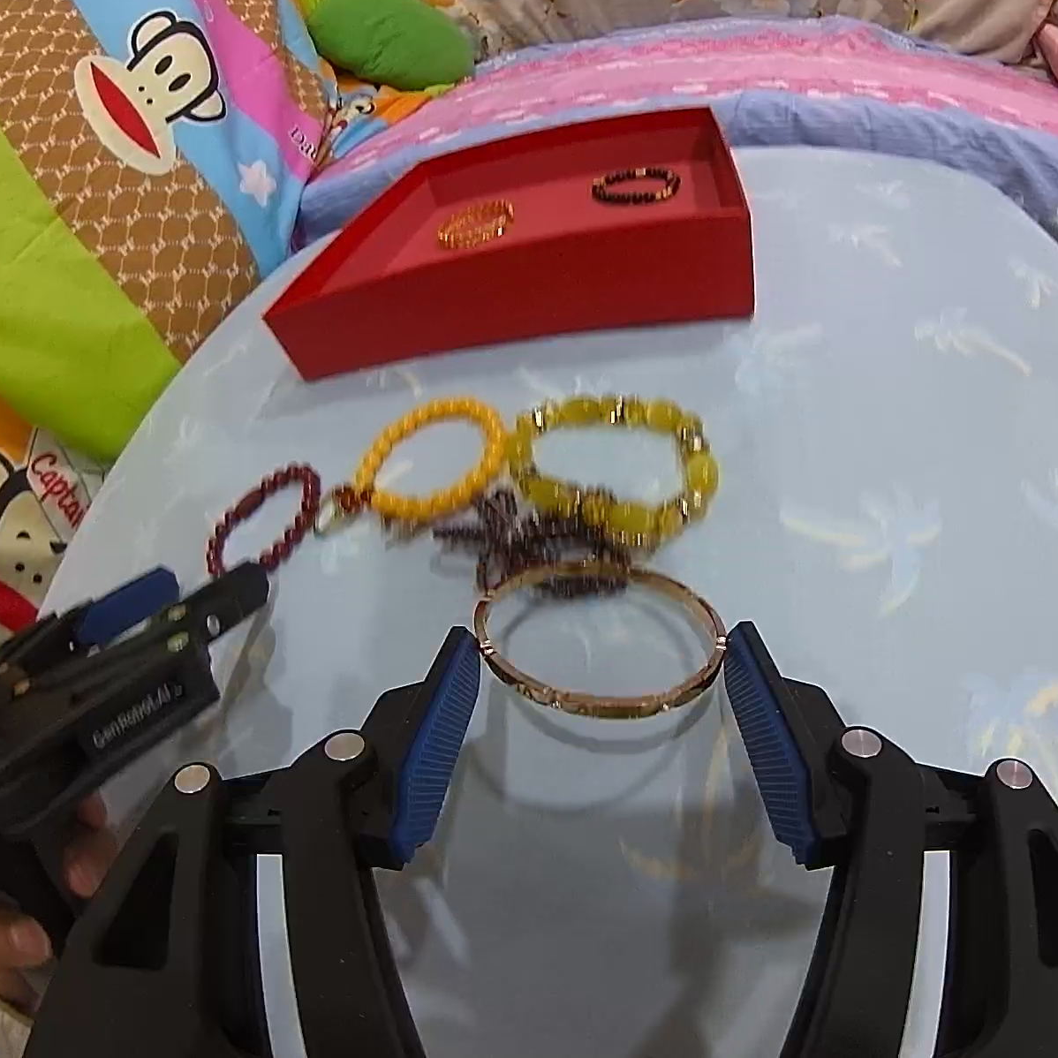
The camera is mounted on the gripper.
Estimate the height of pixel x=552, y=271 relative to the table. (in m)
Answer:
0.04
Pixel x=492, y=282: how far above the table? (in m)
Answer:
0.04
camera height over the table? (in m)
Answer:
0.14
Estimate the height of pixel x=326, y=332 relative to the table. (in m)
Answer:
0.03
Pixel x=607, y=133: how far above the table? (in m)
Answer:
0.03
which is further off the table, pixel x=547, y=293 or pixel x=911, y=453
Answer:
pixel x=547, y=293
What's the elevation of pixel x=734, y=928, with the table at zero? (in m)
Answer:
0.00
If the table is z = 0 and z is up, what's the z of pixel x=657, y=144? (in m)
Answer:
0.02
